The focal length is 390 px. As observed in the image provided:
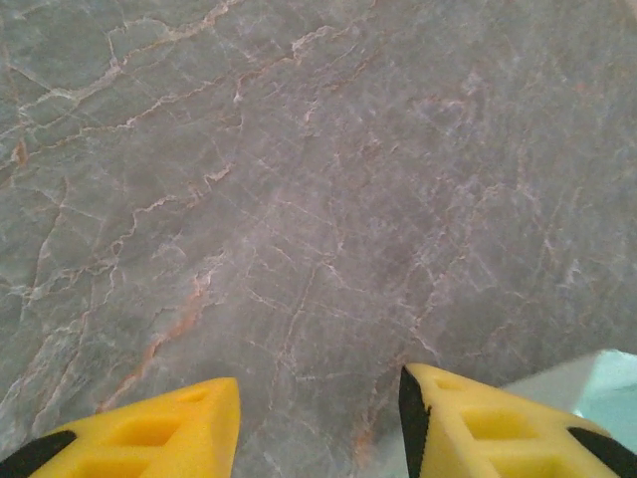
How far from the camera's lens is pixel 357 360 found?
0.622 feet

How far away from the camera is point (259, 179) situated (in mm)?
189

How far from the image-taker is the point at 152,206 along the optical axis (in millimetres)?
165

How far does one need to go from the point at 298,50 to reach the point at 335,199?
89 millimetres

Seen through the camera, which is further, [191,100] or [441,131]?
[441,131]

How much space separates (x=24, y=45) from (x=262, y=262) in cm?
13.1

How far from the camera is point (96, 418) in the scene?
0.071 metres

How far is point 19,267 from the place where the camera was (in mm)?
139

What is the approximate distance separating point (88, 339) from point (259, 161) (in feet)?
0.346

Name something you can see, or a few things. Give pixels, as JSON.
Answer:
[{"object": "card", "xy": [607, 382]}]

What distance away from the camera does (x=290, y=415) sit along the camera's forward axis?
0.169m

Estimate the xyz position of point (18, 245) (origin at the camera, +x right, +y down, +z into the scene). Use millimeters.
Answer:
(-107, 2, 141)

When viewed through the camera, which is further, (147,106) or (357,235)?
(357,235)

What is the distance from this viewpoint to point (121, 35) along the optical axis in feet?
0.577

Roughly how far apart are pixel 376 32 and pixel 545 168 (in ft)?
0.546

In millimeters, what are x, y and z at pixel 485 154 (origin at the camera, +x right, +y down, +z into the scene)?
(119, -59, 270)

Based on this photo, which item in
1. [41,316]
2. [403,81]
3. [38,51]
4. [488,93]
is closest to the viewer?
[41,316]

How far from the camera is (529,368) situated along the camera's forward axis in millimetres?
240
